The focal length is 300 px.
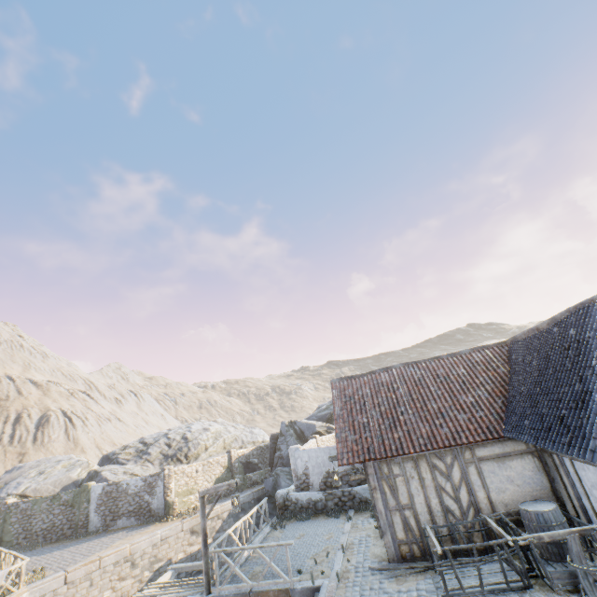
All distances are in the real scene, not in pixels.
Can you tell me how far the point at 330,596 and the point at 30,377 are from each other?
79940 millimetres

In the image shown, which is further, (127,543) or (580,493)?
(127,543)

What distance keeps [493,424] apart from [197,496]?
71.5 feet

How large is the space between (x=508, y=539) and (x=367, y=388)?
6.44 meters

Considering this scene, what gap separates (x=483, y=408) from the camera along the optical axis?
10.4 m

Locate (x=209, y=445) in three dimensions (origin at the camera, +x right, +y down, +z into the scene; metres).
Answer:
(-9.58, 15.80, 32.09)

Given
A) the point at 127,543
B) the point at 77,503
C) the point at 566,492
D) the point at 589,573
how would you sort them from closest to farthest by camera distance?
the point at 589,573 → the point at 566,492 → the point at 127,543 → the point at 77,503

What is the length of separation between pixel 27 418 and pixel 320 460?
56753mm

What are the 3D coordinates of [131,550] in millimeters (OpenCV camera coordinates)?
(-9125, 13829, 16359)

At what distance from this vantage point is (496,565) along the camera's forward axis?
7.96m

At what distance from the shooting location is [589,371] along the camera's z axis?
6.67 meters

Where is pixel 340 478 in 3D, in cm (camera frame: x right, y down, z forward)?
(226, 956, 1590)

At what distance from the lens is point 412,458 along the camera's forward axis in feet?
32.5

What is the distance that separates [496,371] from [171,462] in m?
29.2

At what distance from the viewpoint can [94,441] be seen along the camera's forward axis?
165ft

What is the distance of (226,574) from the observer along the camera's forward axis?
10.8 m

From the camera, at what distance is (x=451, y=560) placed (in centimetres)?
736

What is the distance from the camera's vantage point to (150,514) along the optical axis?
69.8 feet

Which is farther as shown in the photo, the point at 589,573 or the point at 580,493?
the point at 580,493

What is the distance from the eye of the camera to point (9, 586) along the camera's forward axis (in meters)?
12.7

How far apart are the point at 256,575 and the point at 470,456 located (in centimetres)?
835

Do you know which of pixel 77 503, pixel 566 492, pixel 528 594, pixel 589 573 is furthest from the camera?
pixel 77 503

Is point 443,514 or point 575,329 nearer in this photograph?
point 575,329
